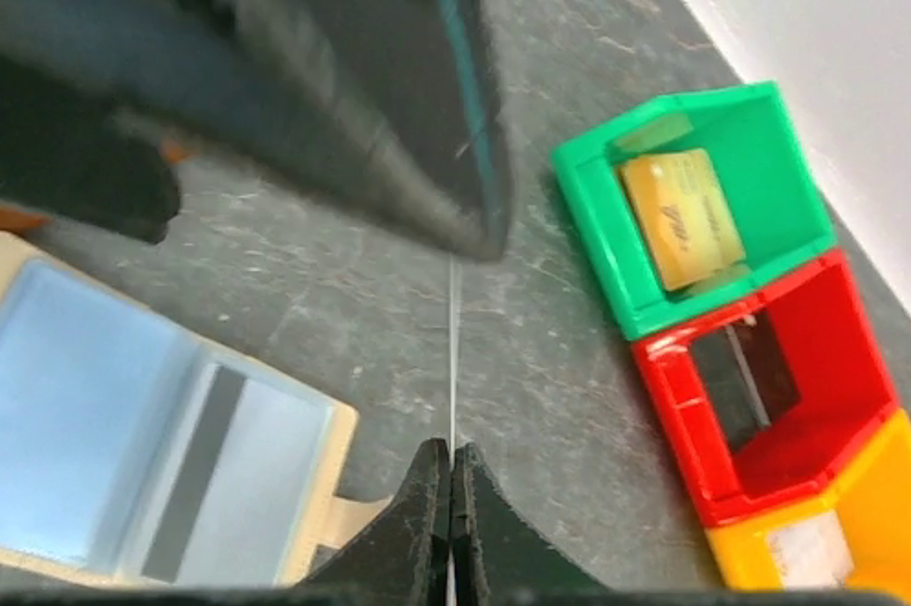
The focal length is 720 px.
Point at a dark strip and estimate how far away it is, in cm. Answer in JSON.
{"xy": [176, 524], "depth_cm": 27.1}
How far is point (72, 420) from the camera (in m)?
0.257
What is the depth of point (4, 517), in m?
0.242
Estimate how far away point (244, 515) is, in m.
0.287
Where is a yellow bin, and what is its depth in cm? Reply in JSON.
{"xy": [880, 497], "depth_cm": 50.6}
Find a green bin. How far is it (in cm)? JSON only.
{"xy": [739, 125], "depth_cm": 49.3}
